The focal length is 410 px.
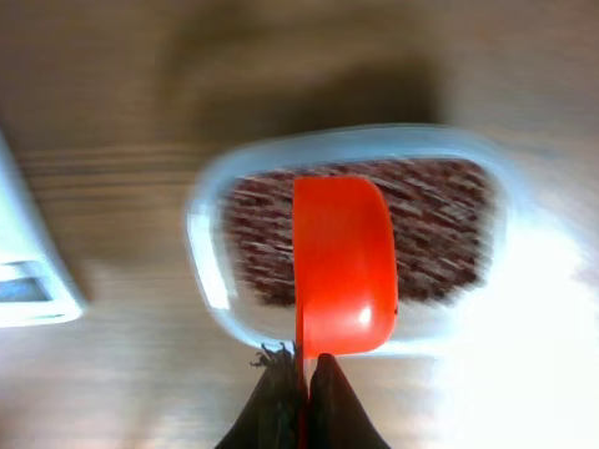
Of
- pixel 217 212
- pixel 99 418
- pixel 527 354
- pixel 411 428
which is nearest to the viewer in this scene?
pixel 217 212

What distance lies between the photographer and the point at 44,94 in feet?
0.858

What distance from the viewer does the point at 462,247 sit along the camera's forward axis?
0.214 metres

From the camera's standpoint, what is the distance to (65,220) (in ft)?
0.990

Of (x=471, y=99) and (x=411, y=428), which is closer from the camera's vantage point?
(x=471, y=99)

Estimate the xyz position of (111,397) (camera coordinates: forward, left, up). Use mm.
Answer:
(386, 177, -164)

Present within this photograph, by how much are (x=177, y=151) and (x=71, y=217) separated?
4.06 inches

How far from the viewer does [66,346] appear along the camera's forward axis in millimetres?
363

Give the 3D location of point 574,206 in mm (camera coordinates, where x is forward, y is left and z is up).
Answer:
(245, -171, 11)

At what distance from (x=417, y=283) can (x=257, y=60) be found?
158 millimetres

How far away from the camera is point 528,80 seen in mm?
219

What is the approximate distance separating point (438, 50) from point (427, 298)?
139 mm

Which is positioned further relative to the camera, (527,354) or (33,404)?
(33,404)

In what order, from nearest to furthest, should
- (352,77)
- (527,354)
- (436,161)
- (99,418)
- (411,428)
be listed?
(436,161) < (352,77) < (527,354) < (411,428) < (99,418)

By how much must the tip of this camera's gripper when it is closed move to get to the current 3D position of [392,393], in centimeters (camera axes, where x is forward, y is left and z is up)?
(24.0, -7.5, -10.6)

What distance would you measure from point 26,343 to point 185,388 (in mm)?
148

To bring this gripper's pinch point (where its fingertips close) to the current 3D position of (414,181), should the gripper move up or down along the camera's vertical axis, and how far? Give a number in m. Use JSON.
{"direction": "up", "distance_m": 0.056}

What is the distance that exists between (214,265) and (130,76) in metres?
0.130

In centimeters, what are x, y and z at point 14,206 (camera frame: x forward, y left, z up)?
(28.0, 19.5, 1.2)

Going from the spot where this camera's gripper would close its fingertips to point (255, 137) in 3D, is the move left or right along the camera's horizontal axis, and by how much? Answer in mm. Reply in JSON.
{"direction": "left", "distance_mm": 30}

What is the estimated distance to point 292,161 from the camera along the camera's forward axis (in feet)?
0.591

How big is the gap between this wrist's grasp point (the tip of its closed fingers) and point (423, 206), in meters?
0.133

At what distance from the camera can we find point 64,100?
262 mm

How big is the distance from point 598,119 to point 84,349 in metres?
0.422

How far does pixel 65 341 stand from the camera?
0.360 meters

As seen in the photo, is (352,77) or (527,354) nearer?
(352,77)

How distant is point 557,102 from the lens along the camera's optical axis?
22.1 cm
